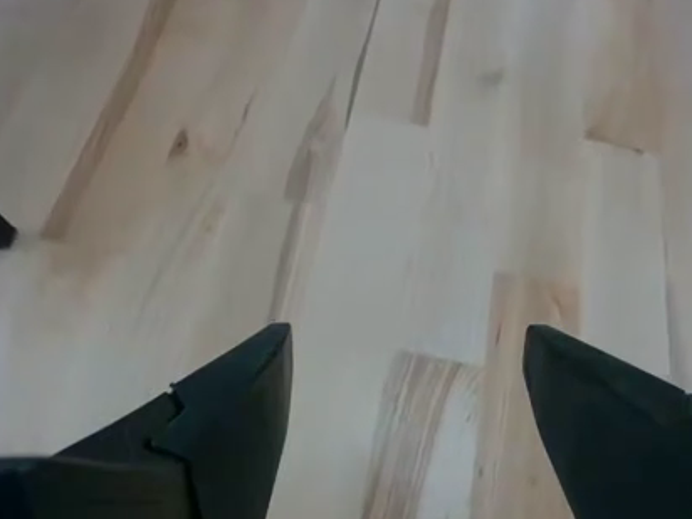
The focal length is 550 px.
Q: Tell me the distance from the viewpoint to the point at (239, 395). Round it. Write numbers in words.
A: Seven centimetres.
Q: For this image, determine the depth of the point at (333, 91). Round it. Write numbers in words.
A: Thirty-one centimetres.
Q: If I drew a straight line from the point at (309, 123) to the point at (545, 202), how long would it be? Round it. Write numbers in words.
A: Thirteen centimetres.
